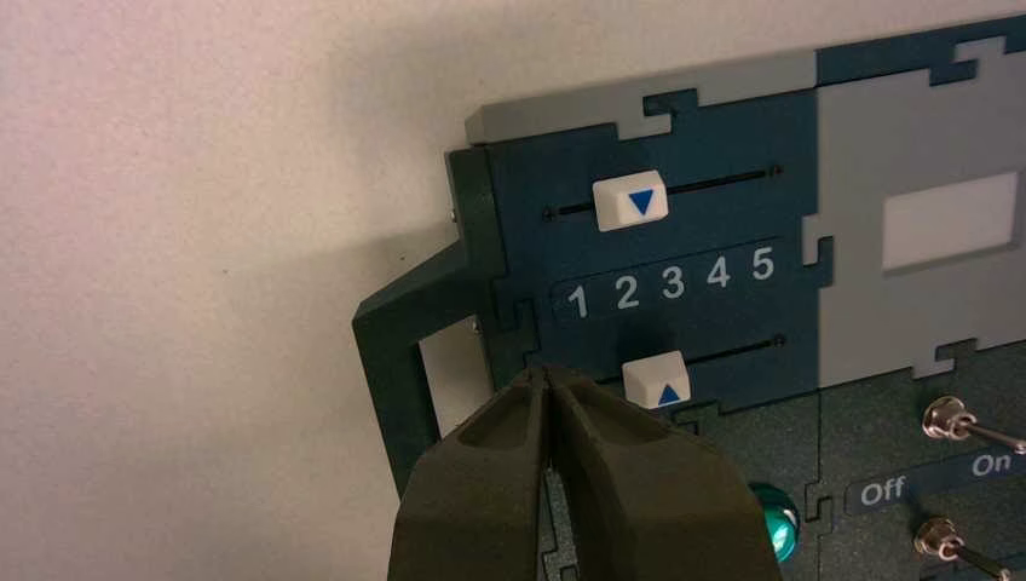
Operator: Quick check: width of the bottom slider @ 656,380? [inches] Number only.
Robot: 0.8
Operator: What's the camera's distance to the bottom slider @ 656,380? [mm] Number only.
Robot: 156
